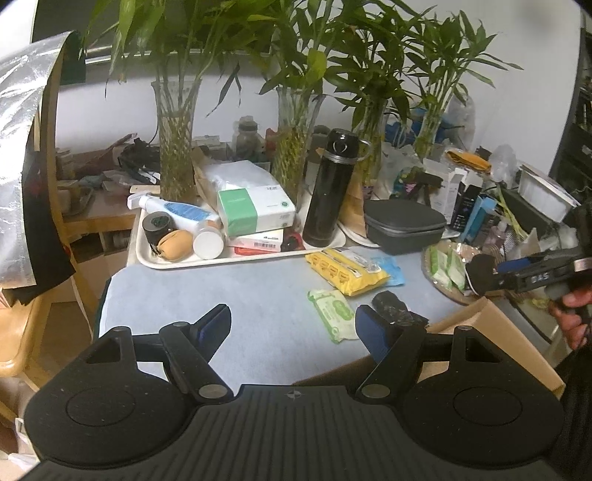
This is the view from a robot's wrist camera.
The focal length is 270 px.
Q1. A scan reads the image's pixels row by row starting from the top. Which does it reach first, the yellow wipes pack at pixel (346, 272) or the black flask?
A1. the black flask

Q2. If we cropped this photo down to only its left half, would the part of the white tray at pixel (148, 255) still be in it?
A2. yes

